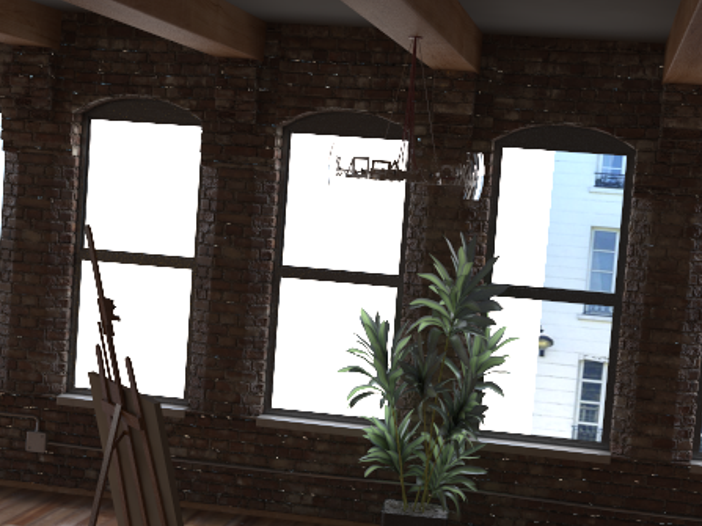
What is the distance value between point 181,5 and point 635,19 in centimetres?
255

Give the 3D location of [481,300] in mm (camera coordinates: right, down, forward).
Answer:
(886, 257, 9455)

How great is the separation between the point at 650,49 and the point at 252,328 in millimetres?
3253

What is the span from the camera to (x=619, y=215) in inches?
366

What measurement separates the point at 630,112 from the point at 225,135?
271 cm

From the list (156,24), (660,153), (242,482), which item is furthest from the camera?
(242,482)

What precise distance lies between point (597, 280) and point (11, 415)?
13.9 feet

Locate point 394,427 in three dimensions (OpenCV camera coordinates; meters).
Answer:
(0.28, 1.06, 8.91)

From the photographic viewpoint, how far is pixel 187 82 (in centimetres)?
956

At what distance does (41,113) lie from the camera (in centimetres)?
971

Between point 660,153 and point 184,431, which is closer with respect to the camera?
point 660,153

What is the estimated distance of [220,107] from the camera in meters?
9.39

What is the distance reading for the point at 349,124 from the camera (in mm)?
9570

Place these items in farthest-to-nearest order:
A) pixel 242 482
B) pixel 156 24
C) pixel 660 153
pixel 242 482
pixel 660 153
pixel 156 24

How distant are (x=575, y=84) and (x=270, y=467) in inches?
130

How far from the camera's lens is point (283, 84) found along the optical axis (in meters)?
9.44

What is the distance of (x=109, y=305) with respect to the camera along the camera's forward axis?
490cm

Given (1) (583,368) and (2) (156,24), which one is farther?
(1) (583,368)

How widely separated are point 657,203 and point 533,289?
1005mm

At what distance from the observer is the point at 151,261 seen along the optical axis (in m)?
9.87

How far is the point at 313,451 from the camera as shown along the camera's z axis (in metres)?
9.55

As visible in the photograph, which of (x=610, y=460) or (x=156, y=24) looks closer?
(x=156, y=24)

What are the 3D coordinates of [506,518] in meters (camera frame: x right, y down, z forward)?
(1.05, 1.72, 9.32)
